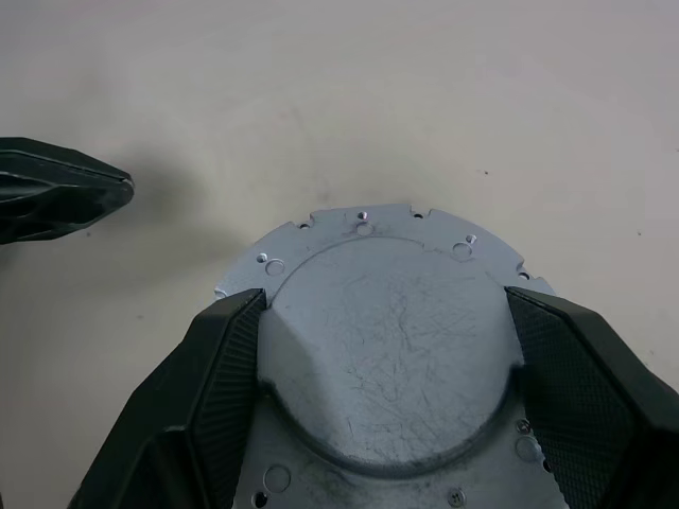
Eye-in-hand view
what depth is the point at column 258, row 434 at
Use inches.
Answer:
Maybe 3.2 inches.
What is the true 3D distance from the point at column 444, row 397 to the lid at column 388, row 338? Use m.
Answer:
Estimated: 0.016 metres.
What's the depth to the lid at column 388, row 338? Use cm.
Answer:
9.1 centimetres from the camera.
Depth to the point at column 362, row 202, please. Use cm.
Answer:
17.8 centimetres, roughly.
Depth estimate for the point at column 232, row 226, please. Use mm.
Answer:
That's 174 millimetres.
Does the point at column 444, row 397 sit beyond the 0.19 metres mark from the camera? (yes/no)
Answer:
no
